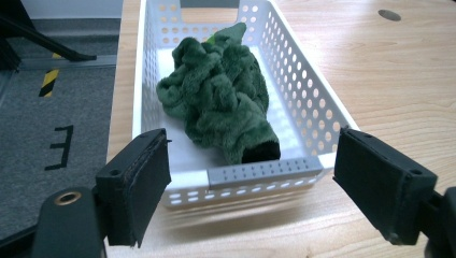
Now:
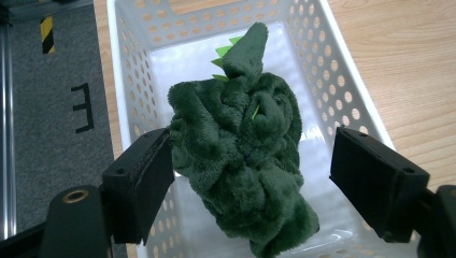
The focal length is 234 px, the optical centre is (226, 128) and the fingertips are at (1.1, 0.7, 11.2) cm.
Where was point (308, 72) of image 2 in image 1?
[277, 76]
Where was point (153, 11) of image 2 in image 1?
[168, 15]
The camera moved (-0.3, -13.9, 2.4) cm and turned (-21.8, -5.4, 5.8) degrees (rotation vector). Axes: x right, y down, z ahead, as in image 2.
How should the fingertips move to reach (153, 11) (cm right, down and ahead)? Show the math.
In image 1: (168, 15)
Lens distortion: small
Corrected for the turn = (168, 15) rotated by (21.8, 5.4, -5.8) degrees = (157, -114)
Parallax in y = -114 − 11 = -125 px
Pixels from centre = -114 − 128 = -242 px
Depth = (focal length × move down − pixels from centre × move ahead) / parallax = (234 × (-13.9) − (-242) × 2.4) / (-125) = (-3252.6 − (-580.8)) / (-125) = -2671.8 / (-125) = 21.4 cm
Right of the camera ≈ -6.8 cm
Down from the camera ≈ -10.9 cm
From the fingertips = (right, down, depth) − fingertips = (-6.8, -10.9, 21.4) − (1.1, 0.7, 11.2) = (-7.9, -11.6, 10.2) cm
Between the fingers? no
